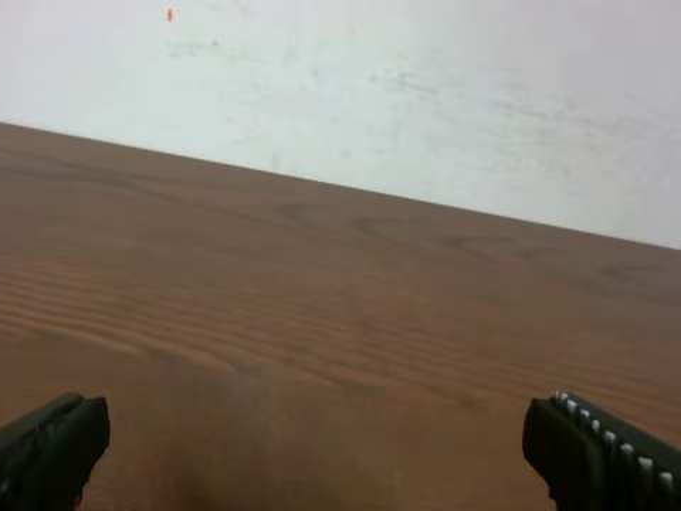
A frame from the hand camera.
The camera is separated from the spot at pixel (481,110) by 0.560 meters.
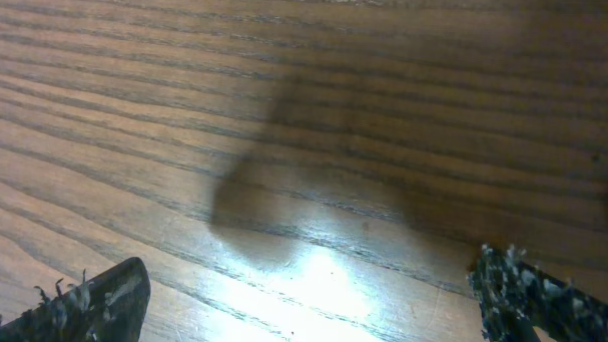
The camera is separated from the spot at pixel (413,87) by 0.098 meters.
